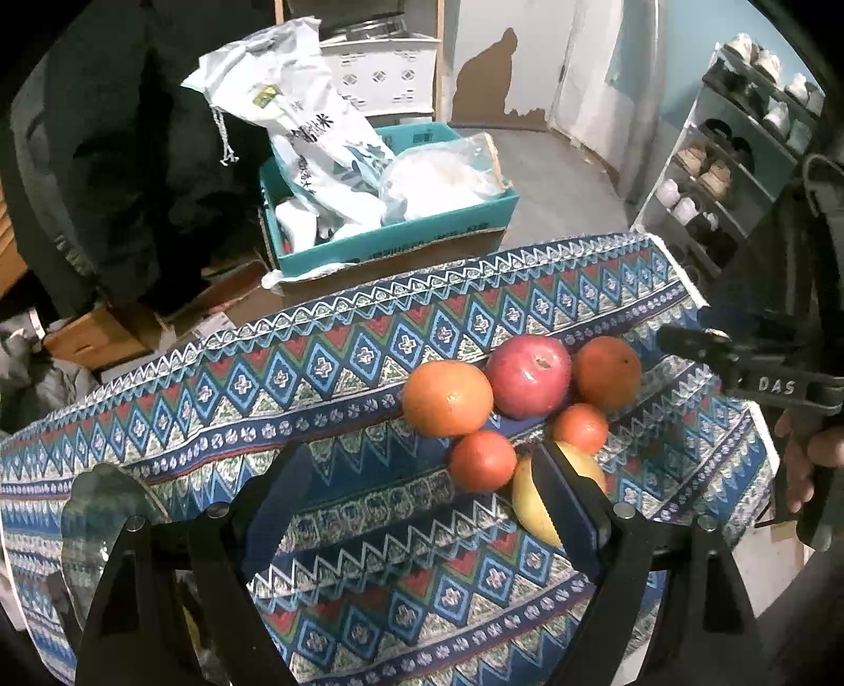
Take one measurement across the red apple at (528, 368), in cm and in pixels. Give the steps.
Actual size ≈ 6.3 cm
Edge pixels: (528, 334), (528, 418)
Size in the image = 418 − 334 = 84 px
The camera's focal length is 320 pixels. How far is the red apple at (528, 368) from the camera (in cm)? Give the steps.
Distance from the camera = focal length × actual size / size in the image = 320 × 6.3 / 84 = 24.0 cm
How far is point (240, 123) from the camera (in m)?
0.293
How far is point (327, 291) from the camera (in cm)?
40.1
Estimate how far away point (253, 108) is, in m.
0.248
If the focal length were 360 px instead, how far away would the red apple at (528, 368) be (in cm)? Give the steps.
Distance from the camera = focal length × actual size / size in the image = 360 × 6.3 / 84 = 27.0 cm
